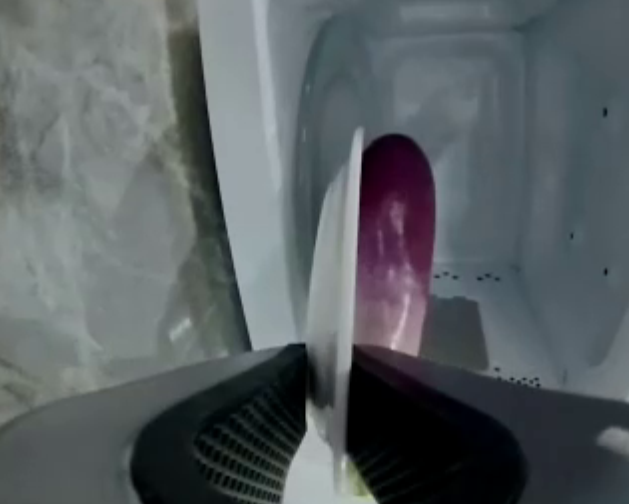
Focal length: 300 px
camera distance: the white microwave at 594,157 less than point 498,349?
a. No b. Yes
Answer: b
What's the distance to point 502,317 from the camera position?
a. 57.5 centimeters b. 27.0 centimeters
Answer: b
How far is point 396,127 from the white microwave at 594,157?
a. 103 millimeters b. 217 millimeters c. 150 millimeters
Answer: b
